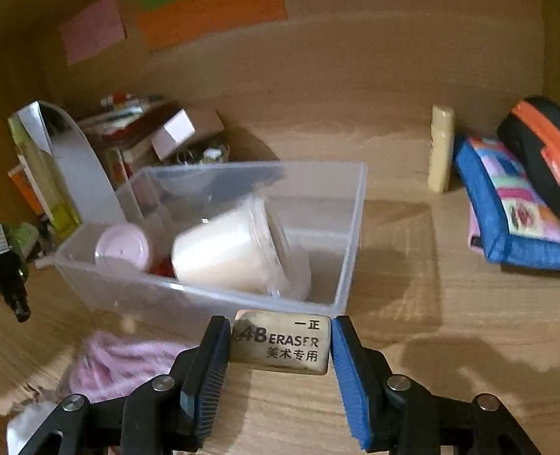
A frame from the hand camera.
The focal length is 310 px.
[INFO] measured depth of the spot at pixel column 192, row 179: 32.5 centimetres
[INFO] the spot at pixel column 318, row 210 vs the spot at pixel column 424, row 367 closest: the spot at pixel column 424, row 367
[INFO] range to the spot at pixel column 25, row 313: 16.4 centimetres
